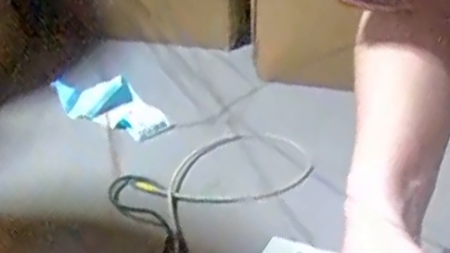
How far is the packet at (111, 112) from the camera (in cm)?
144.4
